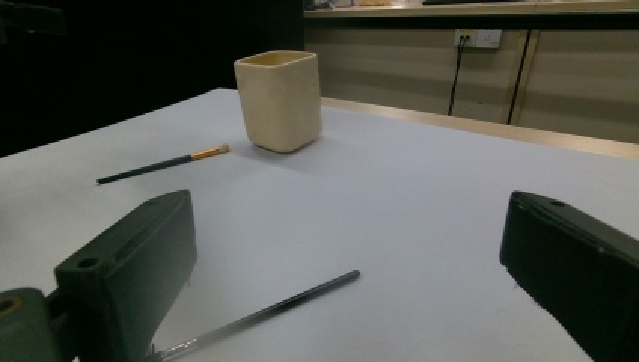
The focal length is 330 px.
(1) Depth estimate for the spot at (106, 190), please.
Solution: 36.6 centimetres.
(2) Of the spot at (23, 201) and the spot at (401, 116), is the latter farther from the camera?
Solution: Yes.
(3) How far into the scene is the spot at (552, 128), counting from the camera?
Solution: 130.4 centimetres.
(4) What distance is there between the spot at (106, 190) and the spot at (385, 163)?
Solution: 31.6 centimetres.
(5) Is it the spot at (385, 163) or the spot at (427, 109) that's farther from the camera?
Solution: The spot at (427, 109).
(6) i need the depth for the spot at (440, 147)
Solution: 39.9 centimetres.
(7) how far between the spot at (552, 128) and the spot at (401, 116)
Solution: 110.7 centimetres.
